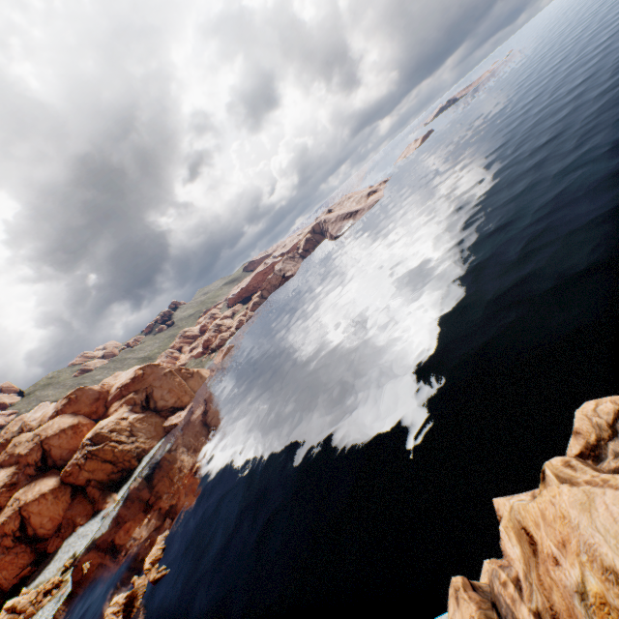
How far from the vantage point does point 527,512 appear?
8.44 meters

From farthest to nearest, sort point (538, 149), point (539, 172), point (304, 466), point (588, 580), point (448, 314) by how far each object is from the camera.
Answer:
1. point (538, 149)
2. point (539, 172)
3. point (448, 314)
4. point (304, 466)
5. point (588, 580)

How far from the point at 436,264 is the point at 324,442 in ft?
113

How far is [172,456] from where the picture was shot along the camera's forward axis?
7444cm

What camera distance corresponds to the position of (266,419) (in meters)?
53.9

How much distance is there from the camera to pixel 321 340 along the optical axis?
6319 centimetres

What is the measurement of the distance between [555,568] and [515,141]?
8919cm

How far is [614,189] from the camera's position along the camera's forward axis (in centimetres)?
3562

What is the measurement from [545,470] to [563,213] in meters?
42.8

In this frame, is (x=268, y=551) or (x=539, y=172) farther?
(x=539, y=172)

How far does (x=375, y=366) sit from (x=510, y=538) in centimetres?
3396

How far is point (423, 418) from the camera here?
1185 inches

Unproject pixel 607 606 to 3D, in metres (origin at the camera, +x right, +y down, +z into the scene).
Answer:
(5.14, 5.12, 5.33)

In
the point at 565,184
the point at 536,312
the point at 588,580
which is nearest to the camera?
the point at 588,580

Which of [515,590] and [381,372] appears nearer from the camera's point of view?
[515,590]

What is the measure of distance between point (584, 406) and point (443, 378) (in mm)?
20998

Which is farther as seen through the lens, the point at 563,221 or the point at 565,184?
the point at 565,184

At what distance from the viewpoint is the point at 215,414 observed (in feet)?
248

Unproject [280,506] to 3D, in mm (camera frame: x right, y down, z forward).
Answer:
(-3327, 22198, 34906)

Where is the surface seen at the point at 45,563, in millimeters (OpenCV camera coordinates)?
(-62324, 60037, 73188)

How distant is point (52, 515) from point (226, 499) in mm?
69245

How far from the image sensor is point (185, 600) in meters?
34.2

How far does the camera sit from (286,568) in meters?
28.1
